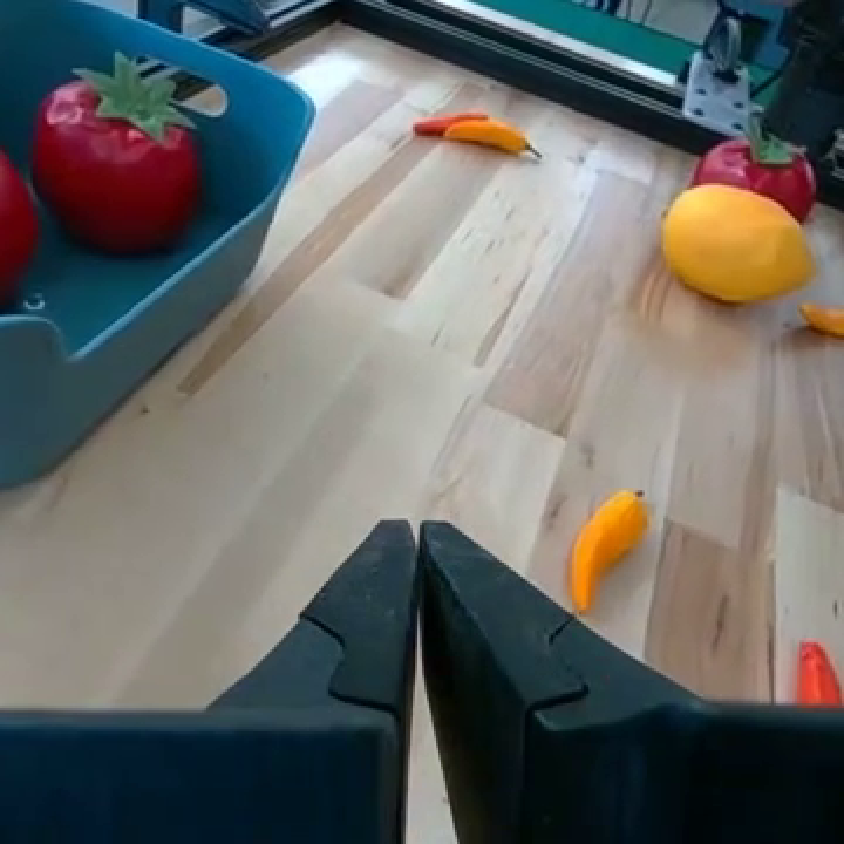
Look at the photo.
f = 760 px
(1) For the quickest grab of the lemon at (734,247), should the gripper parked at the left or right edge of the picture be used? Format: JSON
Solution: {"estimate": "right"}
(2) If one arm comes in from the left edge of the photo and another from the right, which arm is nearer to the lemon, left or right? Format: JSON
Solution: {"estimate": "right"}
